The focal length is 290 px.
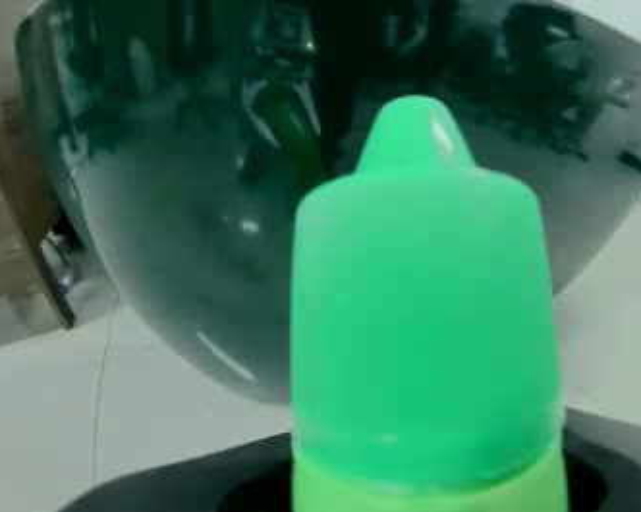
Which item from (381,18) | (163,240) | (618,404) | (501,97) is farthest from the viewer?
(618,404)

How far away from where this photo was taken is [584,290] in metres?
0.568

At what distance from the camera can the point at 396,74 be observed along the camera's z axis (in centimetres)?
17.2

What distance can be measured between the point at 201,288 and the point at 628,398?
0.686 m

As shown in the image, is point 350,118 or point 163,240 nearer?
point 350,118

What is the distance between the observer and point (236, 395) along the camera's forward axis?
0.472 metres

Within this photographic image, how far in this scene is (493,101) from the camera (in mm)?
187

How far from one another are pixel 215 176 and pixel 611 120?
404 mm

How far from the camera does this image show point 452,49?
0.530ft

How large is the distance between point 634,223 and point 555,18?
1635 millimetres

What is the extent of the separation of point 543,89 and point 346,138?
7.07 inches

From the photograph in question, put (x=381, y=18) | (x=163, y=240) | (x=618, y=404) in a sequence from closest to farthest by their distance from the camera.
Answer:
(x=381, y=18) < (x=163, y=240) < (x=618, y=404)

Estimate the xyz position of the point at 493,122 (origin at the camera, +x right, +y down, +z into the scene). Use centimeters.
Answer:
(13.4, -11.4, 19.9)

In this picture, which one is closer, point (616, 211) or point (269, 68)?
point (269, 68)

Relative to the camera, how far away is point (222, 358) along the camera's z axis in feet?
1.188

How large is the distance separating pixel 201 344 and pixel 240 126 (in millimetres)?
253

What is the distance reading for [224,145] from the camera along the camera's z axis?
19.3cm

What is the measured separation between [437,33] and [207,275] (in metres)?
0.255

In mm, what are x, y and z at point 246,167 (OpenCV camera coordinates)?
(-52, -59, 204)

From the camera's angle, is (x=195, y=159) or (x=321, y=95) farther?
(x=195, y=159)

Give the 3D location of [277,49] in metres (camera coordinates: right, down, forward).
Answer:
(-0.032, -0.118, 0.158)

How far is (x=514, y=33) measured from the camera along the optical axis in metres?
0.153

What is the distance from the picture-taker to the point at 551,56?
163 millimetres
